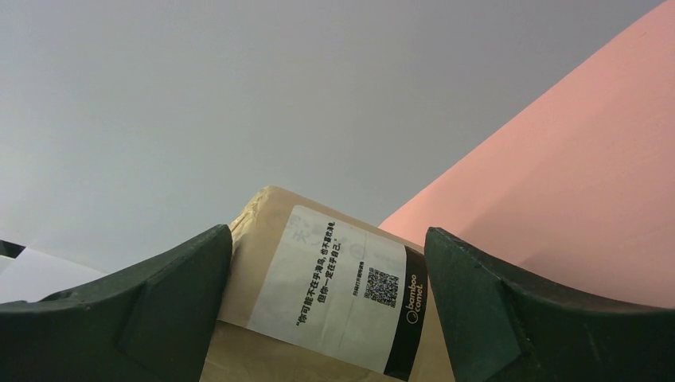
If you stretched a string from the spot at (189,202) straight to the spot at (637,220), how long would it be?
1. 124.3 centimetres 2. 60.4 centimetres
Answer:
2
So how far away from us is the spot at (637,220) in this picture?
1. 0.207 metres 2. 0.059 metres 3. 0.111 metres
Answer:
3
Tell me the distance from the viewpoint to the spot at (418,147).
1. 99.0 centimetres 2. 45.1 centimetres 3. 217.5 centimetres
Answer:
2
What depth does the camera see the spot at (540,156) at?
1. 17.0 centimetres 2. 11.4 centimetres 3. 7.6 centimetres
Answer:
1
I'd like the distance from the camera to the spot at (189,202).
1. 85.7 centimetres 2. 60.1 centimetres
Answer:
2
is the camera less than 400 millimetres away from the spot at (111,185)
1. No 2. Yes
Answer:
1
